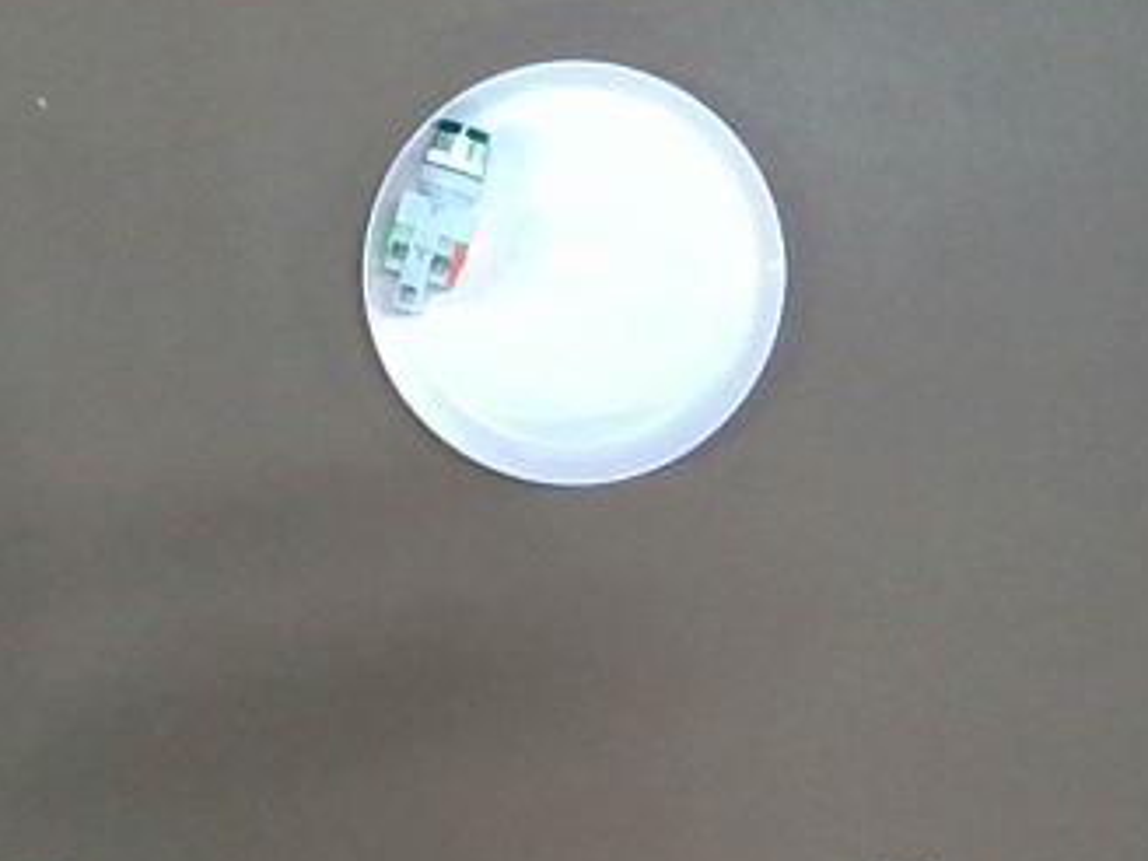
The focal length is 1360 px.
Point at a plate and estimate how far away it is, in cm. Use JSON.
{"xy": [603, 330], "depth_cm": 60.9}
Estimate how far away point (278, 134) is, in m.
0.60
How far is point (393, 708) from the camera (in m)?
0.63
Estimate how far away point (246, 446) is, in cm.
61.8
